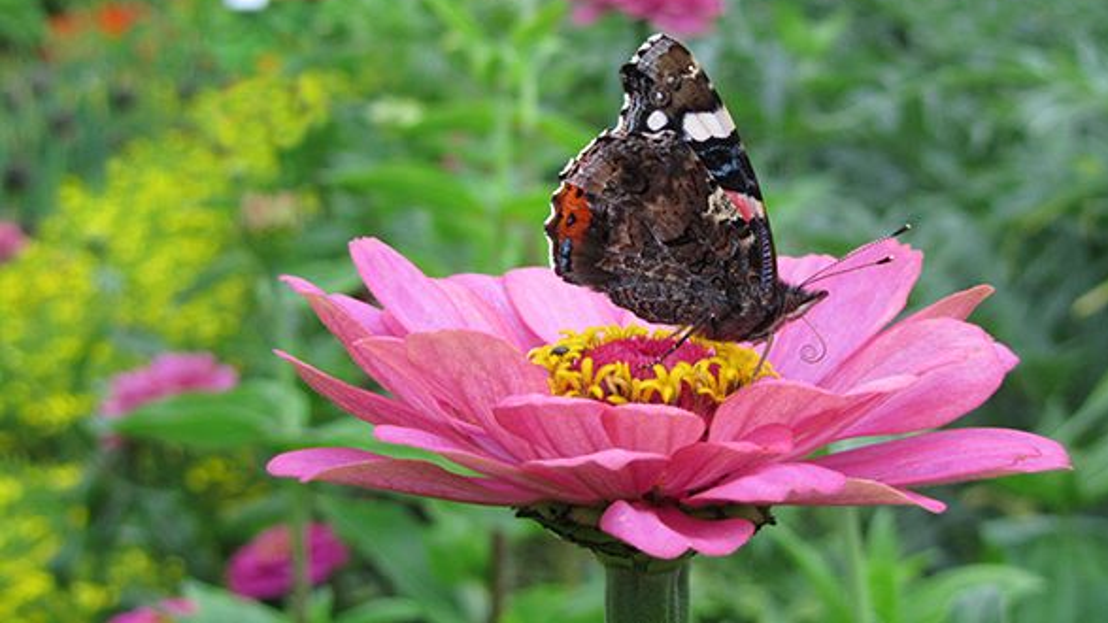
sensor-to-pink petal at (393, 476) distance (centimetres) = 21.6
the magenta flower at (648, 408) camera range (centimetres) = 21.1
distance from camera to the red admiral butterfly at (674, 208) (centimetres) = 27.1
